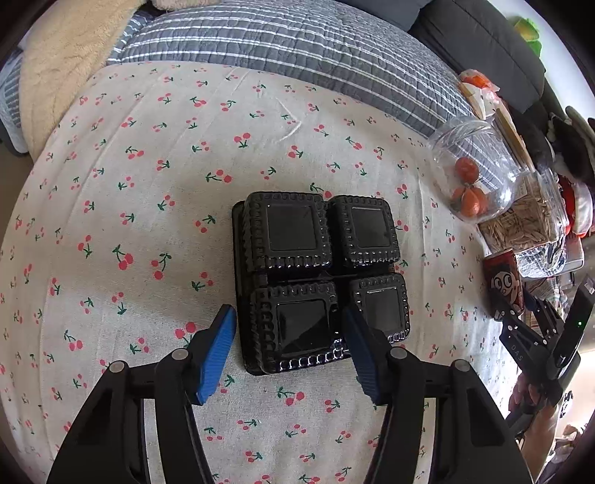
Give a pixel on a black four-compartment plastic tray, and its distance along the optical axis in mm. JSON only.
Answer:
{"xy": [319, 238], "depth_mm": 119}

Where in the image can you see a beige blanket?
[63,55]

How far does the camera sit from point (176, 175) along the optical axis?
14.6cm

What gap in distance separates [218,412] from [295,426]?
0.053 meters

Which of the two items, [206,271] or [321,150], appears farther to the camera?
[321,150]

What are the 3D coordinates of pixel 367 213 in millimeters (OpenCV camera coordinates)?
(45, -22, 130)

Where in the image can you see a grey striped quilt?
(298, 40)

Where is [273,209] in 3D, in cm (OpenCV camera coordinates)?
(-0.9, -2.1, 11.7)

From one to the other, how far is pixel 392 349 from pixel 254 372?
0.085 m

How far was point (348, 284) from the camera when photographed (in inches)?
4.73

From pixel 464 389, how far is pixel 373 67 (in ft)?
1.051

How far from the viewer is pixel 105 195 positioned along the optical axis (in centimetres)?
12.4

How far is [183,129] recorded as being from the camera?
0.156m

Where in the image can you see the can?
(503, 283)

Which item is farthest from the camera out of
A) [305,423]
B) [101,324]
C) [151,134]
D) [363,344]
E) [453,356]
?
[453,356]

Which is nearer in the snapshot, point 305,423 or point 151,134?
point 305,423

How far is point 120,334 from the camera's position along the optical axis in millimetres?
107

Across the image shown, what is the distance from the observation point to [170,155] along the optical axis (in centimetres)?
14.8

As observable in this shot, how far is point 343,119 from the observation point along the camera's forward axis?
204 mm

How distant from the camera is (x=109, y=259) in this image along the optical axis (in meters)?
0.117

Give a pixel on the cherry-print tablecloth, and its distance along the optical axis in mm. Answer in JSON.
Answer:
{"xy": [149, 149], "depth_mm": 144}
